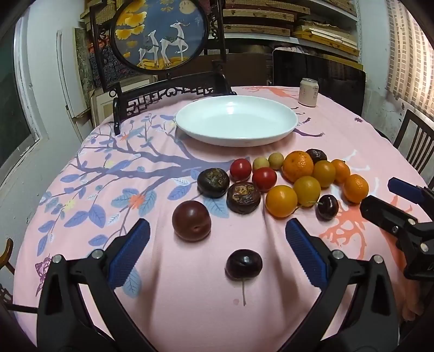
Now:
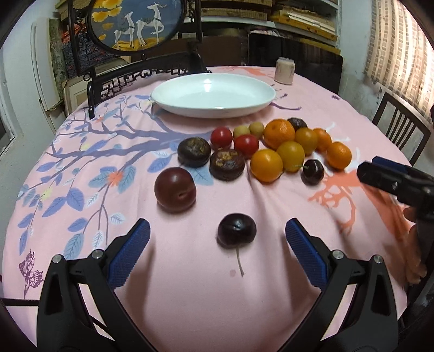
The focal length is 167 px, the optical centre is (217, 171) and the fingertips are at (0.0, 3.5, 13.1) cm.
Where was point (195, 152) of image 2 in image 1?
[214, 184]
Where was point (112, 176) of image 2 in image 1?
[133, 199]
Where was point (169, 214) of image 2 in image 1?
[184, 242]
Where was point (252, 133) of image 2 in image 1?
[271, 164]
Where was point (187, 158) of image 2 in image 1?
[206, 189]
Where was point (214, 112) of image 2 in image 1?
[236, 141]
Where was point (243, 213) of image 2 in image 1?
[252, 249]
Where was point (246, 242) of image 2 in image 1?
[252, 277]
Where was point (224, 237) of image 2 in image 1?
[231, 270]
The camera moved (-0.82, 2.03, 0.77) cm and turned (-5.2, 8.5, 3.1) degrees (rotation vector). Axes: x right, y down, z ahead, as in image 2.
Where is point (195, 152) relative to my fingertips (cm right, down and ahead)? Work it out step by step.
In image 1: (214, 184)
Lens distortion: small
Without the rotation = (214, 184) rotated by (5.2, -8.5, -3.1) degrees = (189, 170)
Shift in y = 170 − 152 = 18 px
Pixels from centre = 170 − 171 = -1 px
Depth = (focal length × move down − pixels from centre × move ahead) ÷ shift = (167 × 2.03 − (-1) × 0.77) ÷ 18 = (339.01 − (-0.77)) ÷ 18 = 339.78 ÷ 18 = 18.9 cm
Right of the camera = (x − centre x) × depth ÷ focal length = (195 − 217) × 18.9 ÷ 167 = -2.5 cm
Down from the camera = (y − centre y) × depth ÷ focal length = (152 − 171) × 18.9 ÷ 167 = -2.2 cm
From the fingertips = (right, down, depth) − fingertips = (-2.5, -2.2, 18.9) − (0.0, 3.5, 13.1) = (-2.5, -5.7, 5.8) cm
Would the fingertips close on that exact spot? no
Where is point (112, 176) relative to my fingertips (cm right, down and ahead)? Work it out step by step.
In image 1: (133, 199)
Lens distortion: too large to triangulate
Depth ≈ 18.5 cm
Right of the camera ≈ -13.5 cm
Down from the camera ≈ 0.7 cm
From the fingertips = (right, down, depth) − fingertips = (-13.5, 0.7, 18.5) − (0.0, 3.5, 13.1) = (-13.5, -2.8, 5.4) cm
Would the fingertips close on that exact spot? no
